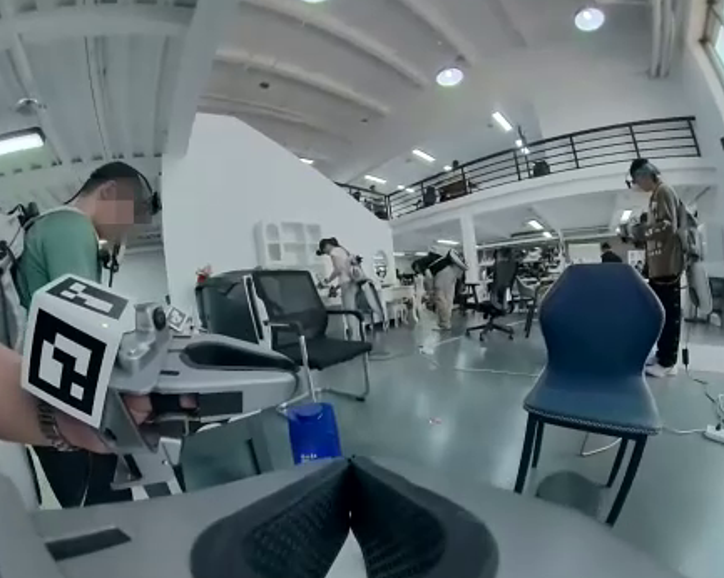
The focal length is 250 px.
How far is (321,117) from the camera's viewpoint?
6380 millimetres

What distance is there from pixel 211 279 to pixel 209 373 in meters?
2.161

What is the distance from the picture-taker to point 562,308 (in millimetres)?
801

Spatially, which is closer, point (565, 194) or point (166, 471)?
point (166, 471)

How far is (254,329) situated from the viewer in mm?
2119

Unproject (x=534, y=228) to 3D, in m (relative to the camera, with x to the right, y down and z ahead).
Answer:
(4.610, -1.775, 6.151)

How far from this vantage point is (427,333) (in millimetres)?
3768

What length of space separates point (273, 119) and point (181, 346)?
7.833m

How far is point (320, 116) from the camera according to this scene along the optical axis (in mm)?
6323

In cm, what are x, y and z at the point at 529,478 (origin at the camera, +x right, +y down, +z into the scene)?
(69.7, 74.2, 74.1)

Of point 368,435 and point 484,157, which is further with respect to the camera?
point 484,157

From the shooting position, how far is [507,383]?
169.6cm

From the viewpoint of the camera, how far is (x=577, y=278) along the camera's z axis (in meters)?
0.793

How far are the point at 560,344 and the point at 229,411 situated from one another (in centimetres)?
106.3

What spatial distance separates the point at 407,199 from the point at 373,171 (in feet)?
4.691

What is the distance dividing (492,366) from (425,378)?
0.663m

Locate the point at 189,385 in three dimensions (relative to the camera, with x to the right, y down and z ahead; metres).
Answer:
(-0.114, 0.060, 0.139)

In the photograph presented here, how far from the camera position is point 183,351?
176 mm

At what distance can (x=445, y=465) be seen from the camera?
93.6 cm

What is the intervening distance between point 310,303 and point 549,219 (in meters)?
6.438

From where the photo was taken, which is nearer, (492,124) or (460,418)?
(460,418)

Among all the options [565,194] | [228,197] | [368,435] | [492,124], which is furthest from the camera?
[492,124]

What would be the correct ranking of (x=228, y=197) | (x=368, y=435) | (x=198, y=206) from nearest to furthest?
(x=368, y=435), (x=198, y=206), (x=228, y=197)
